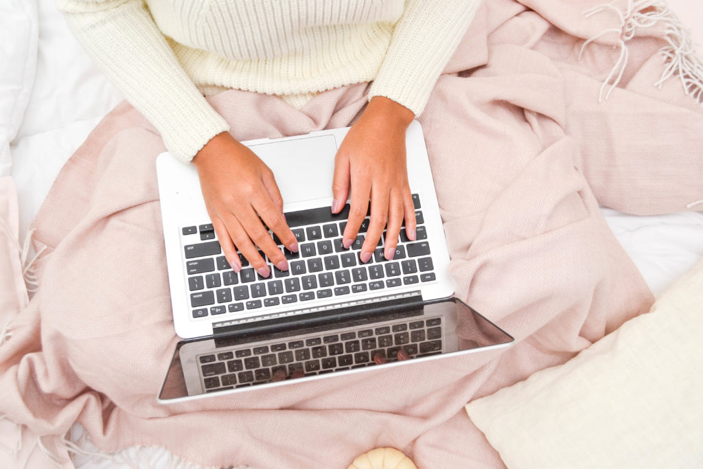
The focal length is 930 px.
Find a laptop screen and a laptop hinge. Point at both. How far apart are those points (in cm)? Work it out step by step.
Laptop screen: pixel (327, 346), depth ≈ 92.3 cm
Laptop hinge: pixel (318, 312), depth ≈ 98.6 cm
Offset in the image plane ≈ 3.1 cm
Depth offset = 98.6 - 92.3 = 6.3 cm
Distance = sqrt(offset in the image plane^2 + depth offset^2) = sqrt(3.1^2 + 6.3^2) = 7.0 cm
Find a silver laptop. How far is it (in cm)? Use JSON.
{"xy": [314, 282], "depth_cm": 99.1}
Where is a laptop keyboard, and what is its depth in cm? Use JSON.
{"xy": [303, 266], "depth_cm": 99.6}
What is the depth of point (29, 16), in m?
1.22
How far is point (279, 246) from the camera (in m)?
1.00
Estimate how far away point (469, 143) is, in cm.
108.3
